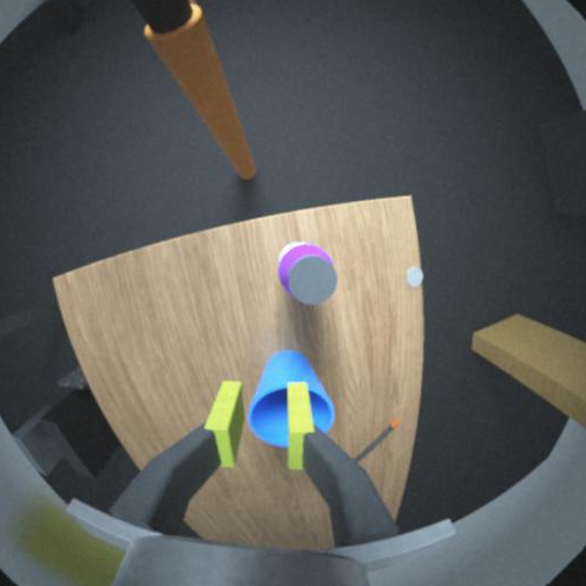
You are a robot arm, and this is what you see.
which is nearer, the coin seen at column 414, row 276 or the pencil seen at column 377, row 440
That would be the coin.
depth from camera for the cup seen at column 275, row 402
About 27.4 centimetres from the camera.
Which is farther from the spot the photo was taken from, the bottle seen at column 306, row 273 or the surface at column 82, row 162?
That's the surface at column 82, row 162.
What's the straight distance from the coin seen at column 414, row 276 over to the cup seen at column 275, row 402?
Looks like 22.6 centimetres.
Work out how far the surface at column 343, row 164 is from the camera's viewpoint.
112.4 centimetres or so.
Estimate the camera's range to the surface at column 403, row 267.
Around 28.4 centimetres.
